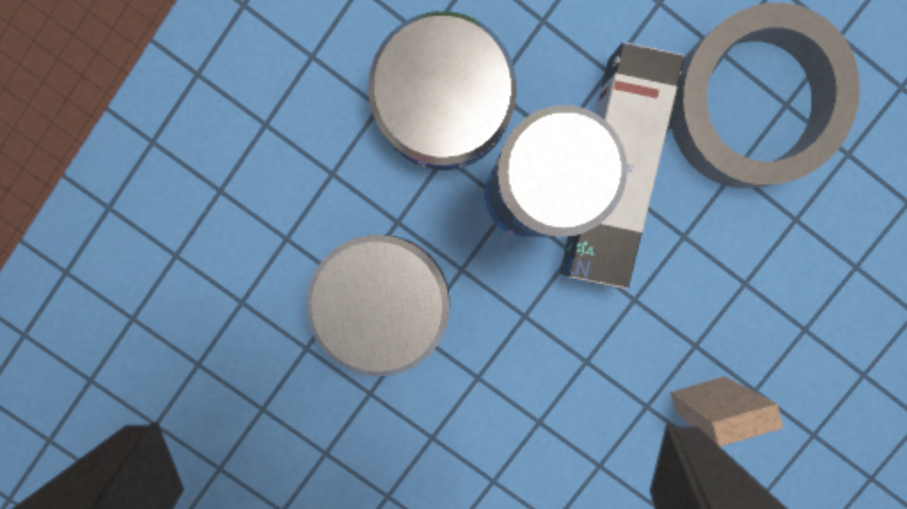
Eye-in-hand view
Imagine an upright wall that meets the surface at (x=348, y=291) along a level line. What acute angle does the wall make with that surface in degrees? 90°.
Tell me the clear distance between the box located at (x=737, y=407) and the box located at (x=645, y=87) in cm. 8.1 cm.
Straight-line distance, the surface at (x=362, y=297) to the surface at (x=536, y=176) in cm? 14.5 cm.
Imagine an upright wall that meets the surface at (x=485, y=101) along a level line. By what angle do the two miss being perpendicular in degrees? 0°.
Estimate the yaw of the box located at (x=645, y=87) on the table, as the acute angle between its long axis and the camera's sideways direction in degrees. 78°.
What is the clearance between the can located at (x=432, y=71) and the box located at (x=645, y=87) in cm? 5.2 cm.
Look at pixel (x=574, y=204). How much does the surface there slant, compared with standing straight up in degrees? 90°.
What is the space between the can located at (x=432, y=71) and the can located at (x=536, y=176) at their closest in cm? 0.8 cm.
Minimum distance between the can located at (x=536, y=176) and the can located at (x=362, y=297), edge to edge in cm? 4.4 cm.
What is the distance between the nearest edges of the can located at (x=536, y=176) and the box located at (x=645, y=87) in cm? 0.5 cm.
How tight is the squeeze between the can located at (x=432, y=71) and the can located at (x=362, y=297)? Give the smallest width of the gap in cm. 4.6 cm.
